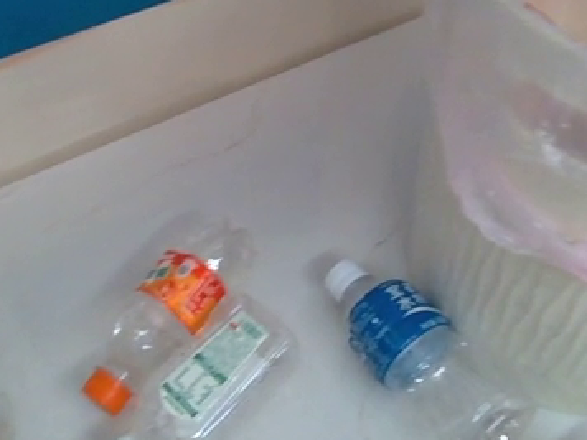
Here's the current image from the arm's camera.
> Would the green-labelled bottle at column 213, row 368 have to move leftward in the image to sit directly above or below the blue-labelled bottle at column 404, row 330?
No.
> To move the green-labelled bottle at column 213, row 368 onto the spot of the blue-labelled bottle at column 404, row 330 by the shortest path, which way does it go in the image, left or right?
Right.
